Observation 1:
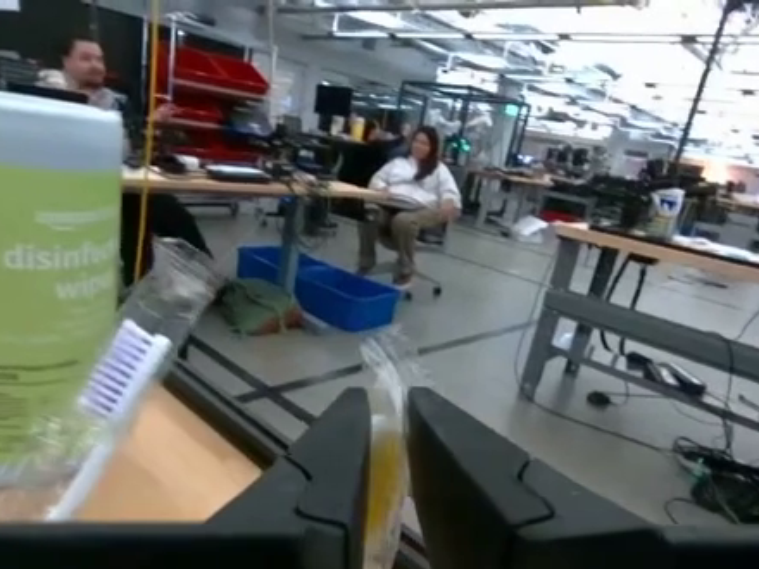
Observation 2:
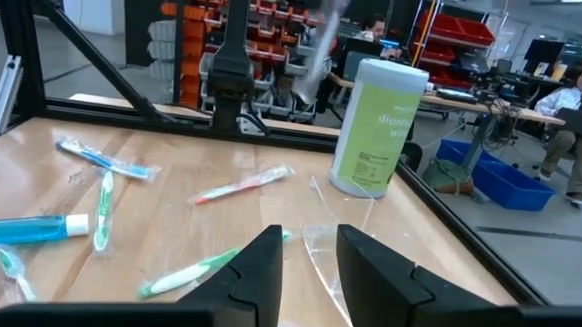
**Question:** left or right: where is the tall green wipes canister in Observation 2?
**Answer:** Right.

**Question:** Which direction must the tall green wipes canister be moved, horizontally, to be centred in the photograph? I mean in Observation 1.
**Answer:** Right.

